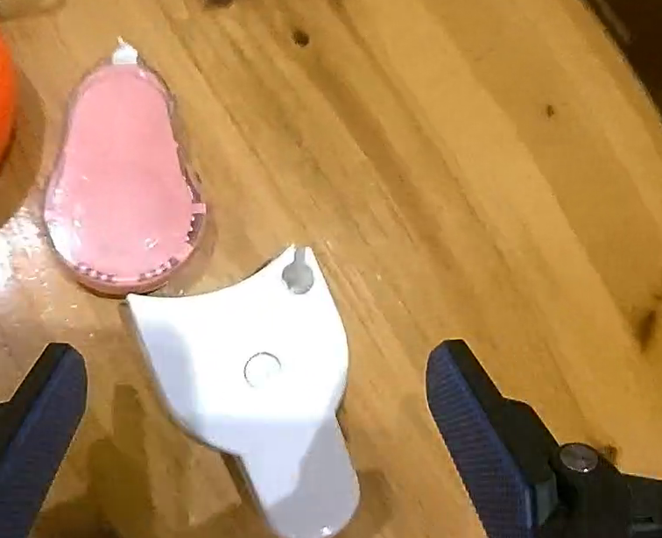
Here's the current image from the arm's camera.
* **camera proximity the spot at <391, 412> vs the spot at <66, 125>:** the spot at <66, 125>
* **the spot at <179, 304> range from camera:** 14 centimetres
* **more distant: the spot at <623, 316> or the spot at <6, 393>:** the spot at <623, 316>
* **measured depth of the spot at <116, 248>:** 14 centimetres
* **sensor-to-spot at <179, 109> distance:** 17 centimetres
